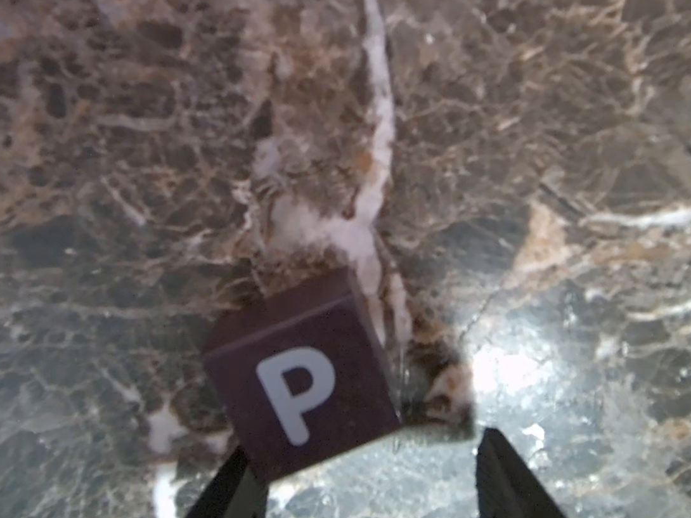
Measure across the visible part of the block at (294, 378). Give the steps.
Physical size ≈ 3.0 cm
Opposite edges: (225, 407), (379, 344)
Size in the image = √((379 - 225)² + (407 - 344)²) = 166 px
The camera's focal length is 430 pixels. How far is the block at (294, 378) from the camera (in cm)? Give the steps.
Distance = focal length · physical size / size in the image = 430 · 3.0 / 166 = 7.8 cm
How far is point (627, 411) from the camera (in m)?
0.10
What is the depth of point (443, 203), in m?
0.09
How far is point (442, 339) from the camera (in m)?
0.09
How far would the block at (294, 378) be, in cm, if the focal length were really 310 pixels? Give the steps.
Distance = focal length · physical size / size in the image = 310 · 3.0 / 166 = 5.6 cm
